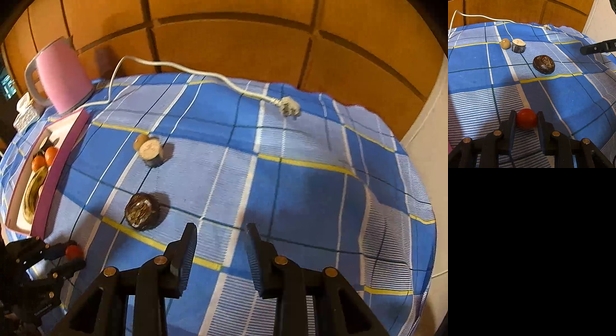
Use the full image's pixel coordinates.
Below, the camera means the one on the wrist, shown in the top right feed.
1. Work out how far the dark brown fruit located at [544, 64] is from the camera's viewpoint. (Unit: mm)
Somewhere near 182mm.
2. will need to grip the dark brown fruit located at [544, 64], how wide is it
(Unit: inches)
Around 1.8in across.
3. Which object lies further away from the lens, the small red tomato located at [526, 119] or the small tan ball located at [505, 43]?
That's the small tan ball.
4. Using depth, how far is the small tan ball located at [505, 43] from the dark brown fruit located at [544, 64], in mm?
My estimate is 111mm.
